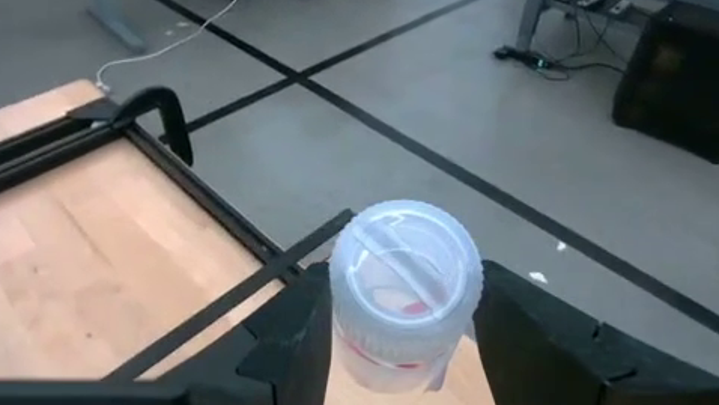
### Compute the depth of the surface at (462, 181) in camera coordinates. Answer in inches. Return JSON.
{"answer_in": 73.6}

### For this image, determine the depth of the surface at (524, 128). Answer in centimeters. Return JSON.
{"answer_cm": 211.2}

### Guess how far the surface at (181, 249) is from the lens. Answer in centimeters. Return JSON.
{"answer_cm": 52.8}

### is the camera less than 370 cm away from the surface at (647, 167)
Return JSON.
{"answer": true}

